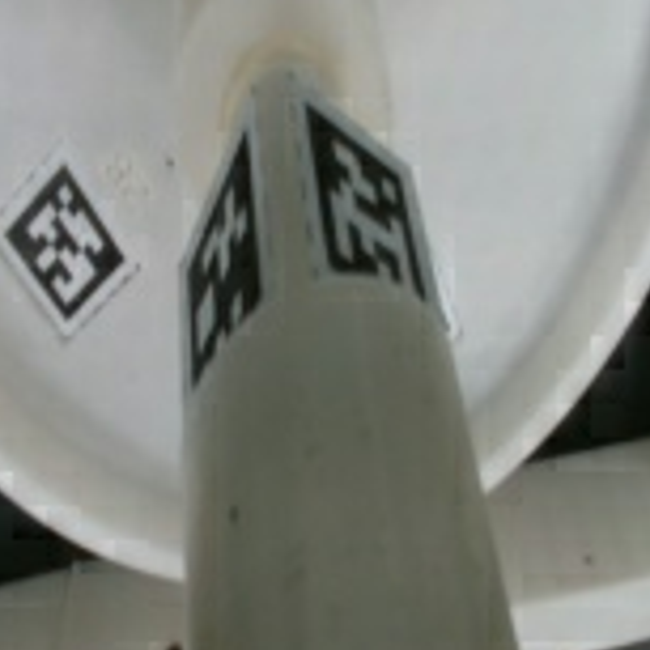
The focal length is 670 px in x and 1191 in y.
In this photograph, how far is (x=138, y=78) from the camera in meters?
0.150

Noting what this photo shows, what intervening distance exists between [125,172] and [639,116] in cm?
12.3

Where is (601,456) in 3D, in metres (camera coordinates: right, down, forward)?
(0.089, 0.024, 0.215)

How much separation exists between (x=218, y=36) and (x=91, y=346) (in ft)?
0.208

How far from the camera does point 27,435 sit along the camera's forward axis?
0.175m

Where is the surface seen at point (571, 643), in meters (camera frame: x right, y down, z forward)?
(0.076, 0.056, 0.207)

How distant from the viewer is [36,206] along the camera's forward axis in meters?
0.159

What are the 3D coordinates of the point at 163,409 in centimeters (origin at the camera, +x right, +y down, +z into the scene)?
(-4.5, 1.3, 18.8)

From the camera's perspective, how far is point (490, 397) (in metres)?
0.197

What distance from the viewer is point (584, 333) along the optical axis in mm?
180

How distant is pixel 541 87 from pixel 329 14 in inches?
2.18

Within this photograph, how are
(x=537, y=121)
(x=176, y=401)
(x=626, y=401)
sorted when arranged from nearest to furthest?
(x=537, y=121), (x=176, y=401), (x=626, y=401)

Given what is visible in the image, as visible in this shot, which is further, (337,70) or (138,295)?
(138,295)

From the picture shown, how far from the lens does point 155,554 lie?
0.626 ft

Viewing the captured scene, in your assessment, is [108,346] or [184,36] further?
[108,346]

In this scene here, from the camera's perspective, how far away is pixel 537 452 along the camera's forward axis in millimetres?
217

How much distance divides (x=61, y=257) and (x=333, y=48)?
0.244ft

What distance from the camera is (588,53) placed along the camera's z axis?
15.9 cm

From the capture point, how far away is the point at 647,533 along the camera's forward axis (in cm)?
20.3

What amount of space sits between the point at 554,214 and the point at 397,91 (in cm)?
4.8

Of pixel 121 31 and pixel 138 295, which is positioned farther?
pixel 138 295

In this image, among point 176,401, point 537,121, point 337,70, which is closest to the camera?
point 337,70

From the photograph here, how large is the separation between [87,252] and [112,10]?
3.8 centimetres
